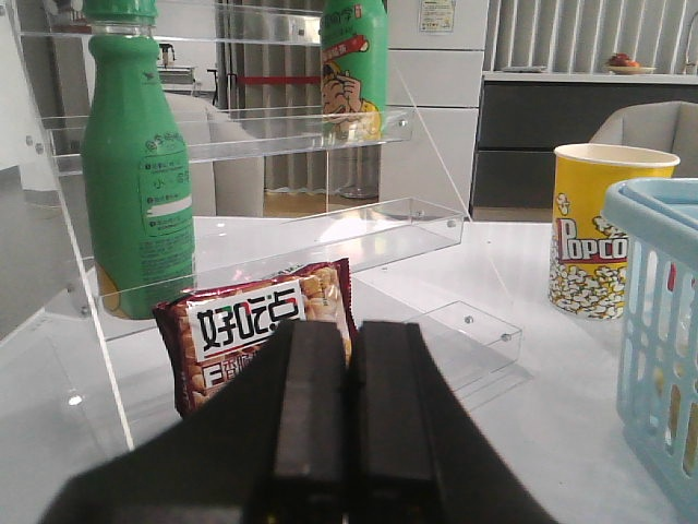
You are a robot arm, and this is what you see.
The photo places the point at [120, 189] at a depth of 33.4 cm.
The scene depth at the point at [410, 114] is 57.1 cm.
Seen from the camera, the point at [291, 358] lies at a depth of 9.7 cm.
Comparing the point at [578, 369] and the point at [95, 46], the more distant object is the point at [578, 369].
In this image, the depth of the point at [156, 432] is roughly 40.6 cm.
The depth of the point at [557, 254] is 60.2 cm.
